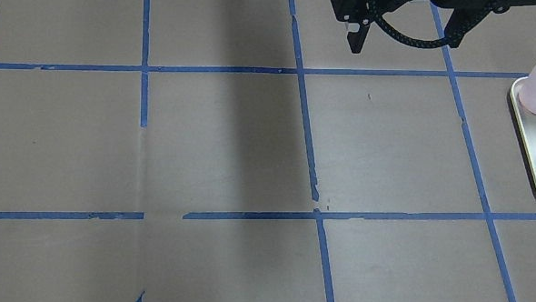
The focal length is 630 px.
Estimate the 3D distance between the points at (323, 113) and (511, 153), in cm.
27.7
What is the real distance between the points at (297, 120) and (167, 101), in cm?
19.5
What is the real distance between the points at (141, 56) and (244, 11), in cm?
19.1
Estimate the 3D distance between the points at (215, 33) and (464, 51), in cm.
40.1
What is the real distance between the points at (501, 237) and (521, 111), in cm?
20.9
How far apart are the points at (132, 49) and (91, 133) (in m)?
0.160
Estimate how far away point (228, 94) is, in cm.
95.6
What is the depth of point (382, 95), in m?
0.964
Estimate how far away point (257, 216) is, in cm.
86.3
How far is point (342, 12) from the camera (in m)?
0.525
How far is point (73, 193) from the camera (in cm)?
86.4
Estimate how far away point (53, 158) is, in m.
0.891
